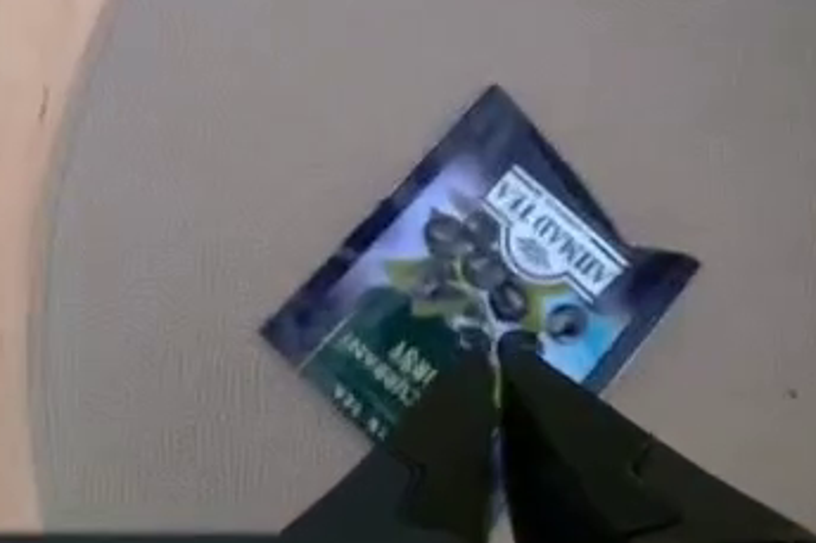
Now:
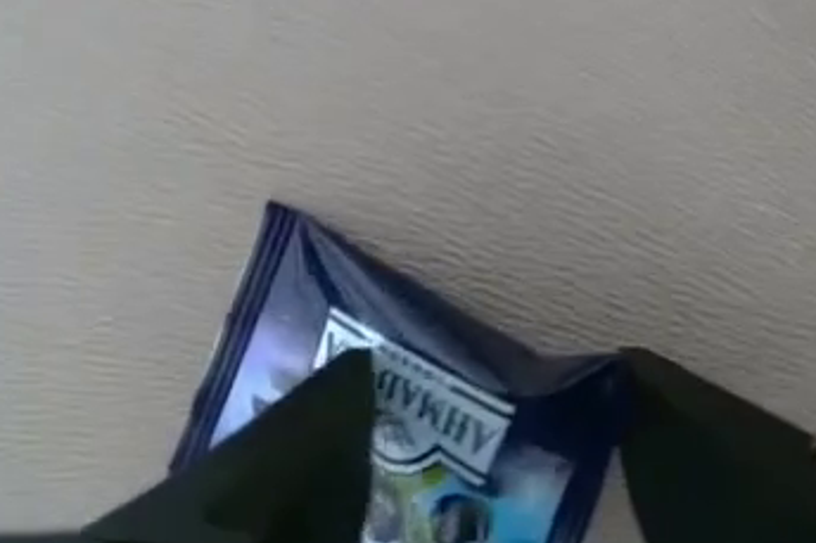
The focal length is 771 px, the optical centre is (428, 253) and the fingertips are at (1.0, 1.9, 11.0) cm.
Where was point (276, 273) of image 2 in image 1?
[478, 131]
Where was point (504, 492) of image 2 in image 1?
[599, 311]
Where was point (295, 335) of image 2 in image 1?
[478, 176]
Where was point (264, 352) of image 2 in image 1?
[450, 181]
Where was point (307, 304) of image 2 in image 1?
[495, 157]
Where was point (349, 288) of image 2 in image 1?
[529, 156]
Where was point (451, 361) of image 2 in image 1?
[594, 223]
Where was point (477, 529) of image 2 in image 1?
[576, 328]
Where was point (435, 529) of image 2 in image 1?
[549, 322]
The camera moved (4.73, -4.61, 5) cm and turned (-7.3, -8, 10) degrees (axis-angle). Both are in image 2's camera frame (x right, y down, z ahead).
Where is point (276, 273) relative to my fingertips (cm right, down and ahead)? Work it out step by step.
In image 1: (478, 131)
Lens distortion: small
Without the rotation = (478, 131) rotated by (7.3, 8, -10) degrees = (558, 8)
Disparity in x = 558 - 276 = 282 px
Pixels from centre = 558 - 428 = 130 px
Depth = (focal length * move right - pixels from centre * move ahead) / disparity = (771 * 4.73 - 130 * 5) / 282 = (3646.83 - 650) / 282 = 2996.83 / 282 = 10.6 cm
Right of the camera = (x - centre x) * depth / focal length = (276 - 428) * 10.6 / 771 = -2.1 cm
Down from the camera = (y - centre y) * depth / focal length = (273 - 253) * 10.6 / 771 = 0.3 cm
Offset = (right, down, depth) - fingertips = (-2.1, 0.3, 10.6) - (1.0, 1.9, 11.0) = (-3.1, -1.6, -0.4) cm
Between the fingers? maybe
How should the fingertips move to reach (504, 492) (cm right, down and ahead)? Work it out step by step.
In image 1: (599, 311)
Lens distortion: small
Without the rotation = (599, 311) rotated by (7.3, 8, -10) degrees = (715, 172)
Disparity in y = 172 - 492 = -320 px
Pixels from centre = 172 - 253 = -81 px
Depth = (focal length * move down - pixels from centre * move ahead) / disparity = (771 * (-4.61) - (-81) * 5) / (-320) = (-3554.31 - (-405)) / (-320) = -3149.31 / (-320) = 9.8 cm
Right of the camera = (x - centre x) * depth / focal length = (504 - 428) * 9.8 / 771 = 1.0 cm
Down from the camera = (y - centre y) * depth / focal length = (492 - 253) * 9.8 / 771 = 3.0 cm
Offset = (right, down, depth) - fingertips = (1.0, 3.0, 9.8) - (1.0, 1.9, 11.0) = (0.0, 1.1, -1.2) cm
Between the fingers? yes
